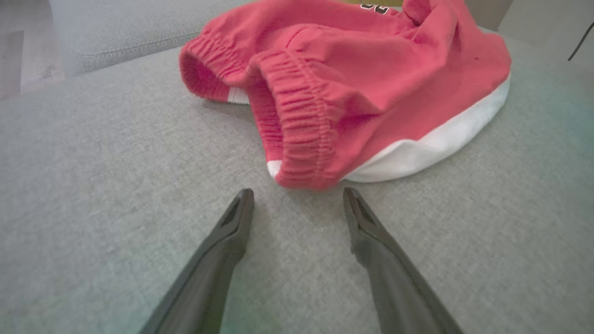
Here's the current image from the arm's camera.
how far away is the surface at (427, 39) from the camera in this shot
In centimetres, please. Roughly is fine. 22
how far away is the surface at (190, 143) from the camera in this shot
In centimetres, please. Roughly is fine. 18
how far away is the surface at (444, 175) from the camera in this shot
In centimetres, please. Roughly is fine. 13
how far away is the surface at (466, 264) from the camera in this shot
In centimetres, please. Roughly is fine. 10
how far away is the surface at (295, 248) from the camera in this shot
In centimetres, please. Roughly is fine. 10
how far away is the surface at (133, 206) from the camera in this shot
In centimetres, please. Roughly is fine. 13
